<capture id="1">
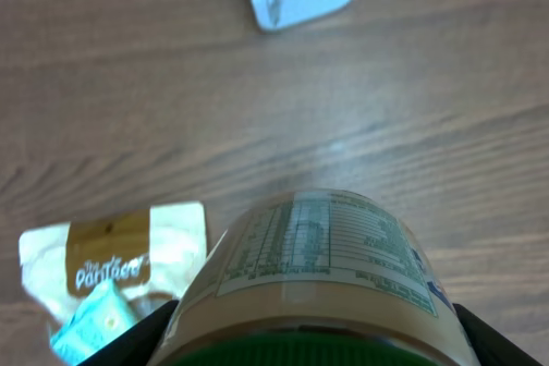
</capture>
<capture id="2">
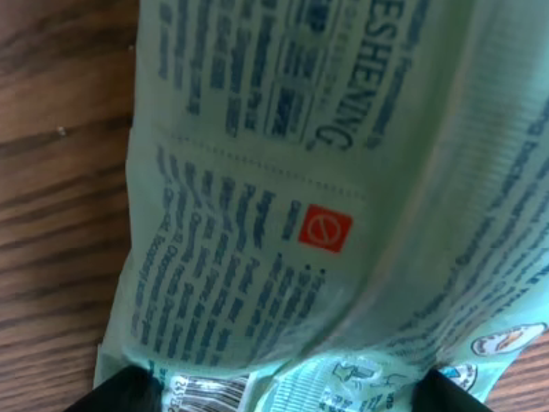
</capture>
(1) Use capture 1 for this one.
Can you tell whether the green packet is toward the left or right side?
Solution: Left.
